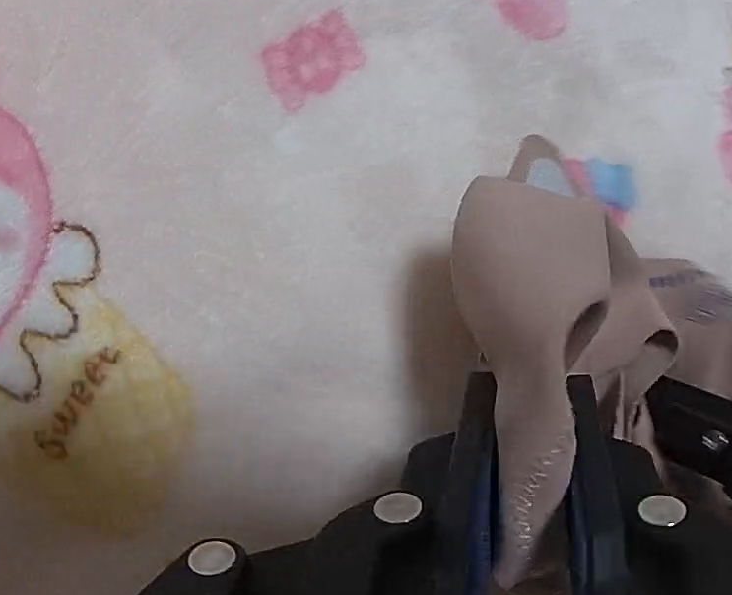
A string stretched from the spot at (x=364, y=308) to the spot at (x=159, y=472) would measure 0.059m.
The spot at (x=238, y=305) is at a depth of 0.128m.
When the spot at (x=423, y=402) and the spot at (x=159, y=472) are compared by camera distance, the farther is the spot at (x=423, y=402).
